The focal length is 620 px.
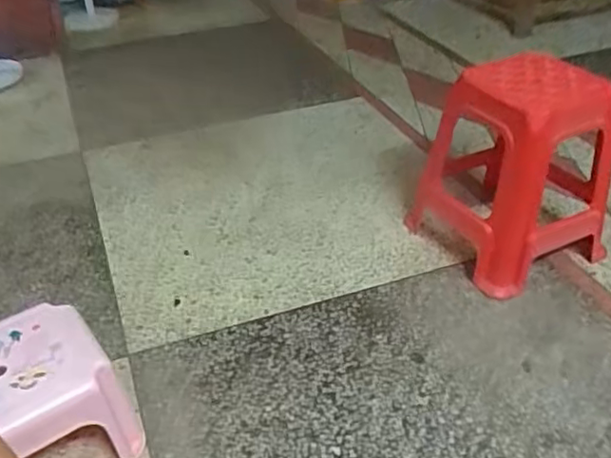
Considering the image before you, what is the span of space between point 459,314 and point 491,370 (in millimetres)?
162

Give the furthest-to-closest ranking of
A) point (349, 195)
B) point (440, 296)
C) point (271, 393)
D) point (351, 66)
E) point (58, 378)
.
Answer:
point (351, 66)
point (349, 195)
point (440, 296)
point (271, 393)
point (58, 378)

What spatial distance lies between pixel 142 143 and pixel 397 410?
1.220 metres

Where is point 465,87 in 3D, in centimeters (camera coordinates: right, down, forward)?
(36.9, -32.8, 145.6)

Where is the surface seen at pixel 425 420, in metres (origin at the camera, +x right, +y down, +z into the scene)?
(0.239, 0.385, 1.273)

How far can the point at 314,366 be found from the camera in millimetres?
1371

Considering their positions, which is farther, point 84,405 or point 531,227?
point 531,227

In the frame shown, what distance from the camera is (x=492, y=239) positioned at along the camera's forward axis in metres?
1.582

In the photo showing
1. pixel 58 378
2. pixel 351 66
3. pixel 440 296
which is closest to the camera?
pixel 58 378

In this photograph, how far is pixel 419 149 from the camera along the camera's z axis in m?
2.229

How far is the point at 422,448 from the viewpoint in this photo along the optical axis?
1227 millimetres

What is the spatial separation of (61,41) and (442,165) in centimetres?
186.8

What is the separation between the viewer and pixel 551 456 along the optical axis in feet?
4.019

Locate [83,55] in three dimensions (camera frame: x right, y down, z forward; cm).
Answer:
(-89.7, -69.9, 242.0)

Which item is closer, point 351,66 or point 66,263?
point 66,263

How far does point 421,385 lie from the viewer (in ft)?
4.383

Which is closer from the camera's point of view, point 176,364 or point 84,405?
point 84,405

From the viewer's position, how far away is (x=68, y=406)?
110.4 cm

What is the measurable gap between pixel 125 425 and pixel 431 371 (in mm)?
650

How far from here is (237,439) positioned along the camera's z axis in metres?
1.239

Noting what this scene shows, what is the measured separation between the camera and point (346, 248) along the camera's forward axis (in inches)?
66.64

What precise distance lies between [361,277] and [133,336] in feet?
1.926

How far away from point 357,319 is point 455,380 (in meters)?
0.256
